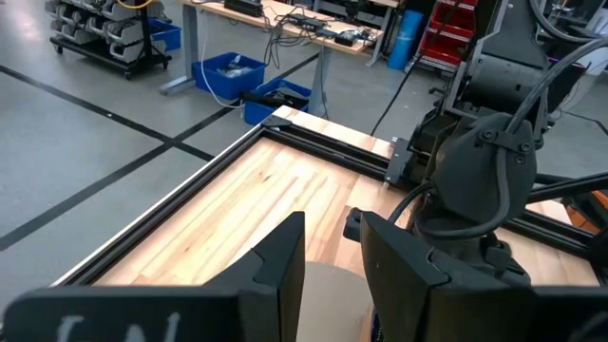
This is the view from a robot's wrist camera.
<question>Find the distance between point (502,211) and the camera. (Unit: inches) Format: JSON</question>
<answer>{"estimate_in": 8.0}</answer>
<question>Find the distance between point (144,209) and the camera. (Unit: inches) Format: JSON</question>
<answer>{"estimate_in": 61.9}</answer>
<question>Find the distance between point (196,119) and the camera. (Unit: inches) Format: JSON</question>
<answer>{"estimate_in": 92.0}</answer>
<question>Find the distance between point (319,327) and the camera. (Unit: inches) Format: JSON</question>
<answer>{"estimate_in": 15.8}</answer>
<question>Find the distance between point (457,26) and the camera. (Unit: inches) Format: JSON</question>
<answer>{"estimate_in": 144.0}</answer>
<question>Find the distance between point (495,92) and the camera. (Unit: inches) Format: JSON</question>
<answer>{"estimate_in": 10.4}</answer>
